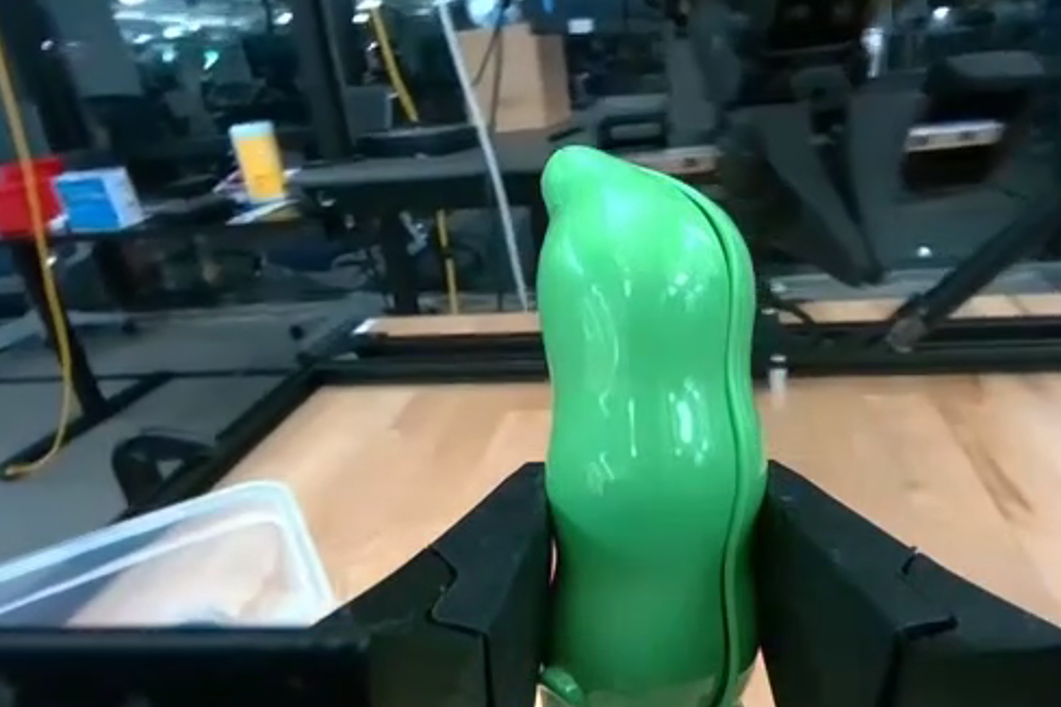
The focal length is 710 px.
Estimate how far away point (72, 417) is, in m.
2.56
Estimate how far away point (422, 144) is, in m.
0.99
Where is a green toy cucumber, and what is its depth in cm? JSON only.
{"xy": [645, 287], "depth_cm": 8.1}
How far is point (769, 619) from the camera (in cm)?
9.0
